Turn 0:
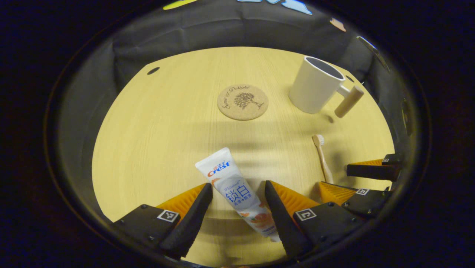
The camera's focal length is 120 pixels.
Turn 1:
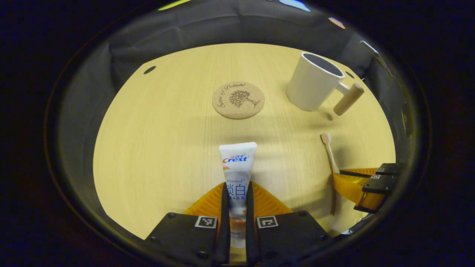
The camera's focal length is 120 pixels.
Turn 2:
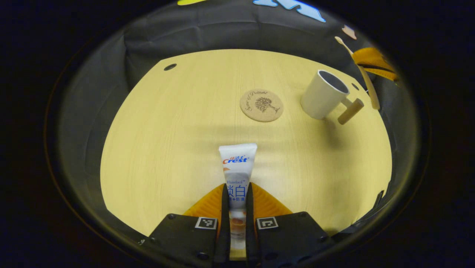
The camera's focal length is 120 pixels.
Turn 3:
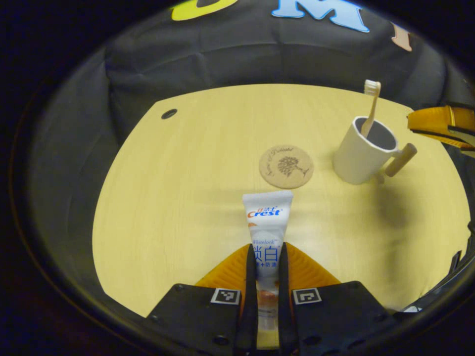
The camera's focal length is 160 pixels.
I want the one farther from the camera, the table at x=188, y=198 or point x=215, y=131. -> Point x=215, y=131.
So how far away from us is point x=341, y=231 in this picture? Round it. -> Approx. 18 centimeters.
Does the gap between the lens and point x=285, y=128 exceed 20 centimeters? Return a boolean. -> True
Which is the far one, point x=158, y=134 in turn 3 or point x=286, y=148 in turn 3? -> Point x=158, y=134 in turn 3.
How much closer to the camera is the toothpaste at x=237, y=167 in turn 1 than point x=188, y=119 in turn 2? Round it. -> 10 centimeters.
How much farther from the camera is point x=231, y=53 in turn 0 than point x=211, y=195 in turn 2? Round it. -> 21 centimeters.
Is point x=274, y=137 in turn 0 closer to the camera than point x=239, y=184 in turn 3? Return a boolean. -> True
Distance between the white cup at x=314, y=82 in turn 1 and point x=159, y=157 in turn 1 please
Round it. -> Approx. 27 centimeters.
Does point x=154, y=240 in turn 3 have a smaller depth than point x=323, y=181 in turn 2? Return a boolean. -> False
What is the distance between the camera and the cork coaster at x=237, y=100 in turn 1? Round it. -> Approx. 20 centimeters.
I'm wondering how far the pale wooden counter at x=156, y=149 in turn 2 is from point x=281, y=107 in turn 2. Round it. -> Approx. 28 centimeters.
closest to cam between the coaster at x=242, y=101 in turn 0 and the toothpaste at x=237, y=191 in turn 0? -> The toothpaste.
